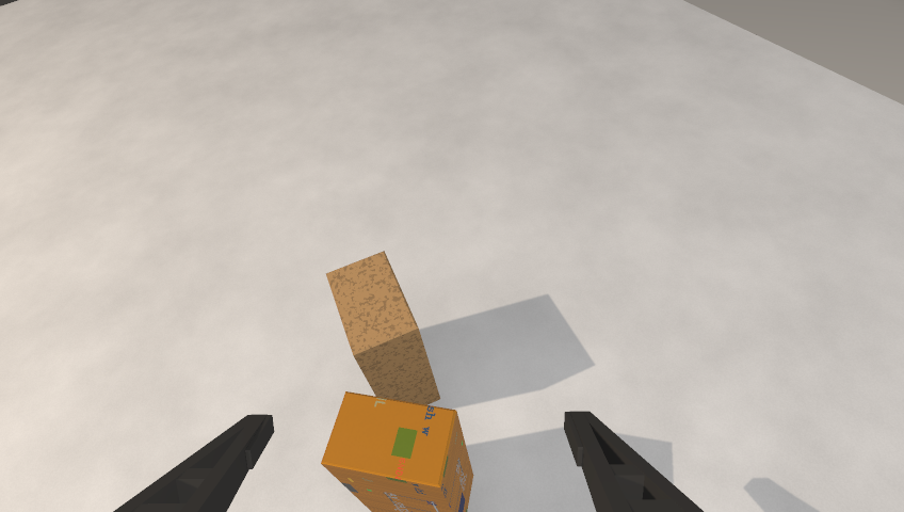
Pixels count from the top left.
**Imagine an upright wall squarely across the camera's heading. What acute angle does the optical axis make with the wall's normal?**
~52 deg.

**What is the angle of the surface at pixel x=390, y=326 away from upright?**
~90 deg.

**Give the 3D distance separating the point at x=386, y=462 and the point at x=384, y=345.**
~5.2 cm.

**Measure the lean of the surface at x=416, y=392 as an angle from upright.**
~0 deg.

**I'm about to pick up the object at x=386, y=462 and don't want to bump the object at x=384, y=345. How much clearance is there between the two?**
~1.9 cm.

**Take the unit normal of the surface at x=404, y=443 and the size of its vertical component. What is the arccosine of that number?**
~0 deg.

